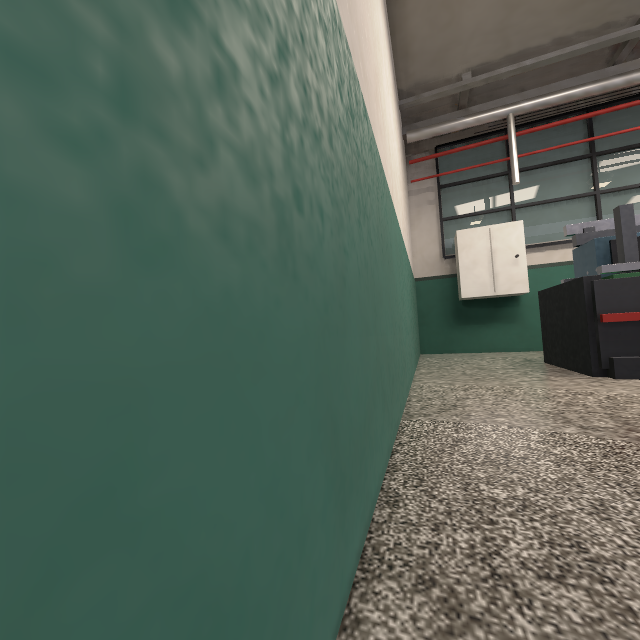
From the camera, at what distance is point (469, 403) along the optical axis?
1930 mm

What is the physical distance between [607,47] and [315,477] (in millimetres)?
6696

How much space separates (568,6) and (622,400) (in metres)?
4.688

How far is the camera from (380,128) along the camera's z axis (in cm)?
187.0

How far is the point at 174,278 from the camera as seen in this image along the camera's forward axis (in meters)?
0.224

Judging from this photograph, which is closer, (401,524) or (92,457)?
(92,457)

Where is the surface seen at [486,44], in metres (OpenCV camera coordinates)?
(2.226, -3.683, 3.892)

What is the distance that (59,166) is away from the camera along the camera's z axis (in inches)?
6.18

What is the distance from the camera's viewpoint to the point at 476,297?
511.2 centimetres

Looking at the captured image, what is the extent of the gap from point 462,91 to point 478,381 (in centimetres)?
453.5

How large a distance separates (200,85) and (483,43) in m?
5.501

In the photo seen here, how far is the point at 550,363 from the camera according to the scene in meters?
3.458

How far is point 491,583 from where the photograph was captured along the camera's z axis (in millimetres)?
580

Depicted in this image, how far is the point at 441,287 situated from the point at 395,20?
3.941 metres

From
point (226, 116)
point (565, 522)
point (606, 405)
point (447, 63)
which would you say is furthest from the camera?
point (447, 63)

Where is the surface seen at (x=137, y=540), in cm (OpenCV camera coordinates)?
(-11.5, 13.9, 18.3)

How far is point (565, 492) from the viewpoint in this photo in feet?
2.866

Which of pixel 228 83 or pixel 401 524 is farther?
pixel 401 524

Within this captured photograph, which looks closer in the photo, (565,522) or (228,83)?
(228,83)

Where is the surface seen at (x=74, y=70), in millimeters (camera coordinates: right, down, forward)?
(-141, -143, 167)

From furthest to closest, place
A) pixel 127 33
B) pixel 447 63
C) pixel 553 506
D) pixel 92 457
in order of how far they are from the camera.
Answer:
1. pixel 447 63
2. pixel 553 506
3. pixel 127 33
4. pixel 92 457

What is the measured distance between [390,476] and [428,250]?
5.503m

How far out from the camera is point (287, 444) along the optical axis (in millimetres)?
376
